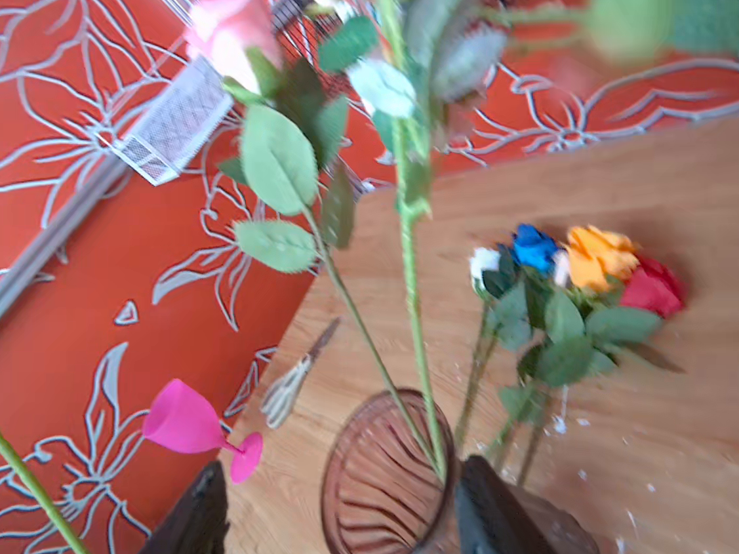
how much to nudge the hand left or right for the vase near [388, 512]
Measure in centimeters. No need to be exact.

3 centimeters right to line up with the vase near [388, 512].

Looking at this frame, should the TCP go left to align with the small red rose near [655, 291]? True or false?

false

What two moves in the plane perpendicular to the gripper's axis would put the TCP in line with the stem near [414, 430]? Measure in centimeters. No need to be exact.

Aligning the claw with the stem near [414, 430] in the tool frame takes 5 centimeters right and 14 centimeters down.

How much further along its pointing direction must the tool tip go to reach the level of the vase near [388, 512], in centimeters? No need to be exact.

Still 11 centimeters.

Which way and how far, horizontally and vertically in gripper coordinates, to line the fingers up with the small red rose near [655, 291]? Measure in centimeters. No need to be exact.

To center the small red rose near [655, 291] on the tool axis, the gripper moves 28 centimeters right and 14 centimeters down.

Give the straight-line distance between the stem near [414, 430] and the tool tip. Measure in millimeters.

Something like 192 millimeters.

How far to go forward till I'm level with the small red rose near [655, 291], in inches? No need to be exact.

The small red rose near [655, 291]: 10 inches.

